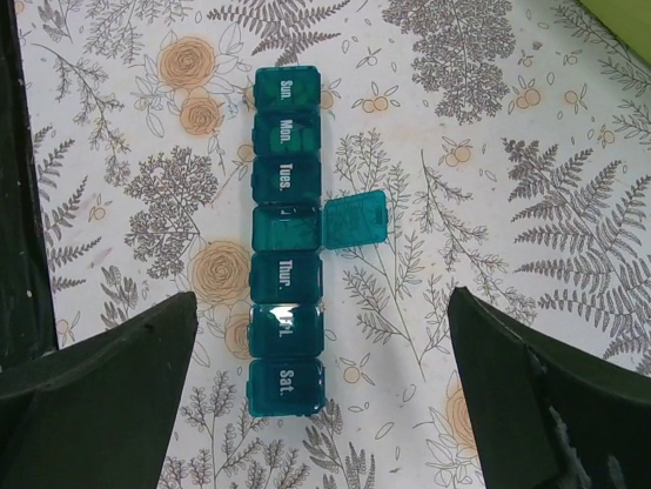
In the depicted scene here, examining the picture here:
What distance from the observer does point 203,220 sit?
0.288 m

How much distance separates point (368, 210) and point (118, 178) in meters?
0.168

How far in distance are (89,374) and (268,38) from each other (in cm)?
28.0

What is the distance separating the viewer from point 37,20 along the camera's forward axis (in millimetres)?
326

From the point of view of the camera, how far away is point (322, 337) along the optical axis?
0.246 m

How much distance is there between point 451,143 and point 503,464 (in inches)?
8.54

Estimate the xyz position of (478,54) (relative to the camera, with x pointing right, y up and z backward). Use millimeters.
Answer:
(100, 124, -298)

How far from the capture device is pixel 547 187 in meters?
0.277

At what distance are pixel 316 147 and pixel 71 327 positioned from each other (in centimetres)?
18.4

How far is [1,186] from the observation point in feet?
1.001

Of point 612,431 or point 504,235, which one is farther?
point 504,235

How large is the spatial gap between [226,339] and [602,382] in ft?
0.734

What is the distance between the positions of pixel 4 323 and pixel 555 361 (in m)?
0.316

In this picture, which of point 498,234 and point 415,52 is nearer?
point 498,234

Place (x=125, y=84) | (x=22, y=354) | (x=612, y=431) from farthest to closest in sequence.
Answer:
(x=125, y=84)
(x=22, y=354)
(x=612, y=431)

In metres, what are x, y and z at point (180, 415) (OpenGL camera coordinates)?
(-0.083, -0.098, -0.265)

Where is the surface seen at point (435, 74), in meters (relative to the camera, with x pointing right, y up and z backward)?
(0.071, 0.110, -0.297)

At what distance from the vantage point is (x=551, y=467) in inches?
3.26

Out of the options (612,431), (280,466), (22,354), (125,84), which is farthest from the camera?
(125,84)

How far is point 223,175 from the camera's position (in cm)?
29.3

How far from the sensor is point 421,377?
26.0 cm

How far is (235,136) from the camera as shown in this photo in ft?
0.977

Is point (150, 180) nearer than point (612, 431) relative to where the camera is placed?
No
